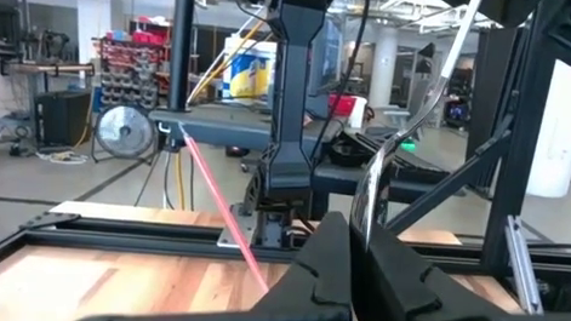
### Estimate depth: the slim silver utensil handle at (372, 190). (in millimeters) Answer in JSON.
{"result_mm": 93}

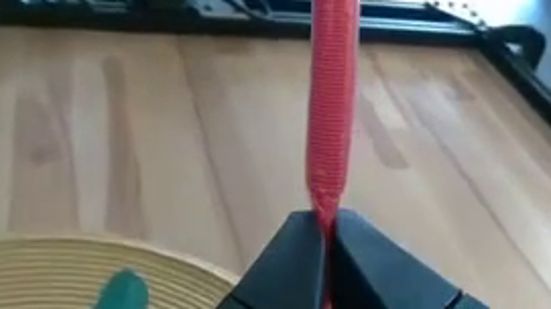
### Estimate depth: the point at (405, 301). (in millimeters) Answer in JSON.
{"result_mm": 75}

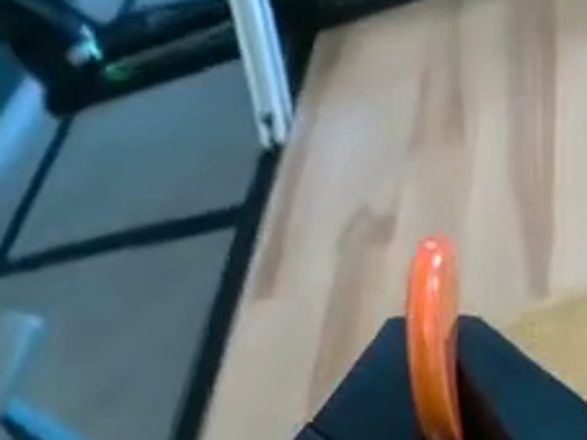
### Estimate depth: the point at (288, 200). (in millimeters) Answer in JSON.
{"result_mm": 532}

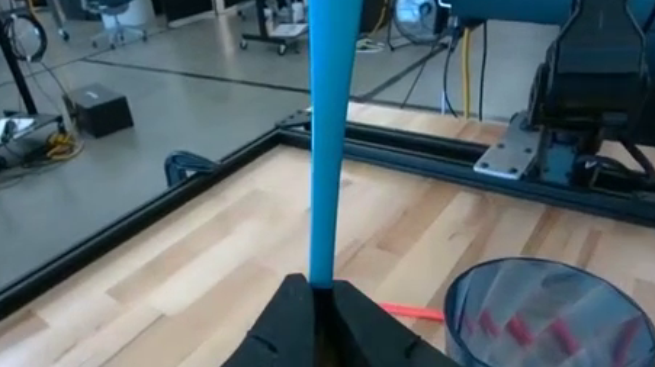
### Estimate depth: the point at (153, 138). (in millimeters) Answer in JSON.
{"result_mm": 2891}

